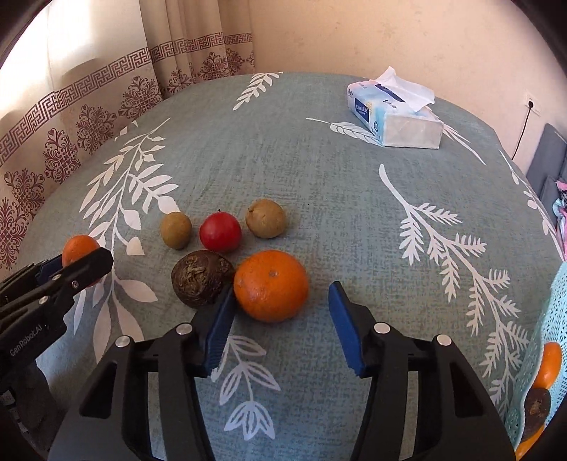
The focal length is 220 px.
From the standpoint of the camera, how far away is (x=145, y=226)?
0.17 m

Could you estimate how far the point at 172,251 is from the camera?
0.15 meters

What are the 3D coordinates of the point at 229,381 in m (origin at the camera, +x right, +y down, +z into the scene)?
(-0.028, 0.081, 0.097)

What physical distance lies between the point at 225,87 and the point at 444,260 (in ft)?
1.53

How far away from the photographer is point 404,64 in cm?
62.8

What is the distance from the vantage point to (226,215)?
0.14 m

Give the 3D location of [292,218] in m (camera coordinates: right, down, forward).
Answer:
(0.009, -0.010, 0.163)

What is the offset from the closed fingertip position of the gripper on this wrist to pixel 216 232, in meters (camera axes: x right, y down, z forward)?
(-0.042, -0.037, 0.005)

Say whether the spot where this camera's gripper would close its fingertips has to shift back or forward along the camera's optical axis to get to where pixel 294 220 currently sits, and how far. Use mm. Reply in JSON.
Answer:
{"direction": "forward", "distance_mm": 33}

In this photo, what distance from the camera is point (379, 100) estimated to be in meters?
0.20

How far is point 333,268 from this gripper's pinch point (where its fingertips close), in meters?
0.04

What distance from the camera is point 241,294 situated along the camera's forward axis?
0.346ft

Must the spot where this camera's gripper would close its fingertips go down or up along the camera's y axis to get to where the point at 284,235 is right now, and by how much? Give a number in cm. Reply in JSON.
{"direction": "up", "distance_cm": 3.4}

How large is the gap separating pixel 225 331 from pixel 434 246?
15.3 centimetres

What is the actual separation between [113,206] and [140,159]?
0.280ft

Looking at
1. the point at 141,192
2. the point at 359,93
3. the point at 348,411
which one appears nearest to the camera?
the point at 348,411

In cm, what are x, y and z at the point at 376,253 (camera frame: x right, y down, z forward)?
(6.5, 1.4, 13.8)

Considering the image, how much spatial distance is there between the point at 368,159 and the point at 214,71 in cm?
67.7

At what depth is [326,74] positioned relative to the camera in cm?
34.5

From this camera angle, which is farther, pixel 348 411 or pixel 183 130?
pixel 183 130

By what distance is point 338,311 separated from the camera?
0.318ft

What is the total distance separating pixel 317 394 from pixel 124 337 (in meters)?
0.10

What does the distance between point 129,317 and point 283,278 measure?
0.385 feet

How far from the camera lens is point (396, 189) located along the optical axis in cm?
17.3

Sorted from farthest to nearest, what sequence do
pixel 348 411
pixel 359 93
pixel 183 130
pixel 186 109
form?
pixel 186 109 > pixel 183 130 > pixel 359 93 > pixel 348 411

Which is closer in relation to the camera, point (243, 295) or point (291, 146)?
point (243, 295)

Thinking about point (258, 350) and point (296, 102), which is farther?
point (296, 102)
